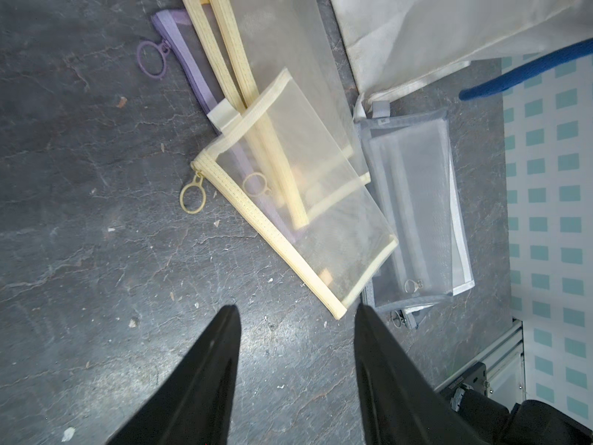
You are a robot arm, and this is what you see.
Is the distance from the camera to the spot at (202, 389) greater than the distance to the spot at (322, 81)? (Y/N)
N
Looking at this photo, what's the depth of the spot at (261, 312), in centimetres? Leave out the unit.
24.8
Please give distance of the spot at (261, 312) from the spot at (202, 389). (Unit: centimetres) Leave out the unit.
19.1
Depth estimate for the spot at (132, 409), please. (Unit: centimetres) Leave out the unit.
19.1
Find the distance between the spot at (398, 64) and the spot at (1, 395). (Unit: centimetres) Leave out the unit.
42.4
What's the depth of the spot at (1, 395) in this frame, in centimetres? Leave out the unit.
15.5
